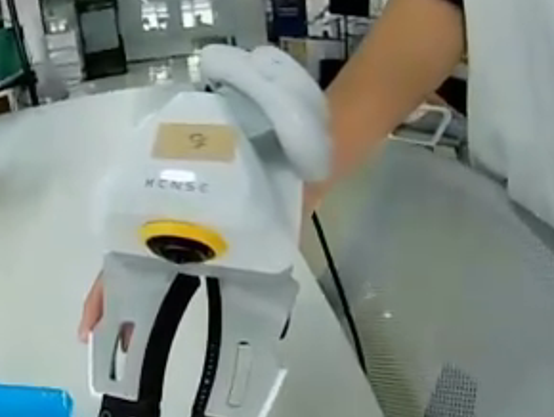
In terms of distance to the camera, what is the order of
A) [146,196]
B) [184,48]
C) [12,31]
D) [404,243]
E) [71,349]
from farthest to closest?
[184,48] > [12,31] > [404,243] > [71,349] > [146,196]

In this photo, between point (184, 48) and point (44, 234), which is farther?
point (184, 48)

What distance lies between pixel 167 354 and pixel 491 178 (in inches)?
10.79

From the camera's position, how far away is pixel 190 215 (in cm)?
11.3

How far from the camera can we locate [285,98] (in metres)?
0.125

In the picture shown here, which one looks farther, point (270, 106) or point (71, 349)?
point (71, 349)

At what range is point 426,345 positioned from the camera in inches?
11.94

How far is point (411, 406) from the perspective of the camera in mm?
279

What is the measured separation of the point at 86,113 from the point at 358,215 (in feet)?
3.680

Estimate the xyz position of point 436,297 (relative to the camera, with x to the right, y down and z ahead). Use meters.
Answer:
(0.136, 0.067, 0.313)

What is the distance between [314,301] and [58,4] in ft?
20.491

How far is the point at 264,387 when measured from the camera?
0.152 metres

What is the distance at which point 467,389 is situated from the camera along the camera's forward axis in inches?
10.05

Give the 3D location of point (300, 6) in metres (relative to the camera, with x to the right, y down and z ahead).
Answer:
(0.535, -3.040, 5.622)

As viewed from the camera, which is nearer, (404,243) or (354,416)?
(354,416)

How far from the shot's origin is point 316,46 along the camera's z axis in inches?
188.37

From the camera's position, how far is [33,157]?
31.75 inches

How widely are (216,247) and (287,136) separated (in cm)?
4.2

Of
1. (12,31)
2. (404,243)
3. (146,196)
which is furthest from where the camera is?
(12,31)

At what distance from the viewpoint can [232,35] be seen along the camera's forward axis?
220.52 inches

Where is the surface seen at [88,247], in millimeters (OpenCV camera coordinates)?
(-230, 46, 456)

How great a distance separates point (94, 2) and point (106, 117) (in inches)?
202.27

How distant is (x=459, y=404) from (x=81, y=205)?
1.833ft
